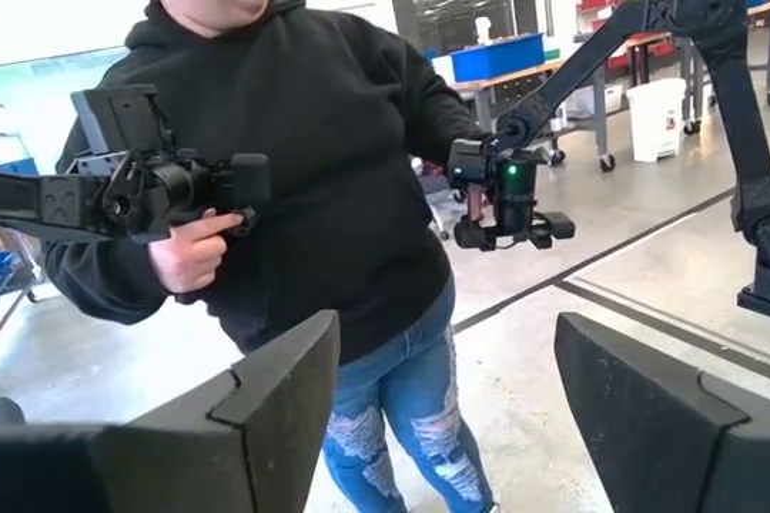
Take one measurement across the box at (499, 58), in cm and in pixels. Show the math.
Real size: about 63.8 cm
Edges: (454, 70), (542, 47)
Size in the image = sqrt((542 - 454)^2 + (70 - 47)^2) = 91 px
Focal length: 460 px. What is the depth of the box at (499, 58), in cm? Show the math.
Depth = focal length * real size / size in the image = 460 * 63.8 / 91 = 322.5 cm
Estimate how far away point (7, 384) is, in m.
2.690
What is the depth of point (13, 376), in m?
2.769
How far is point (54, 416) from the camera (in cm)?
226.5
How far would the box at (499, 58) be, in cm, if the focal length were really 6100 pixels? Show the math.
Depth = focal length * real size / size in the image = 6100 * 63.8 / 91 = 4276.7 cm
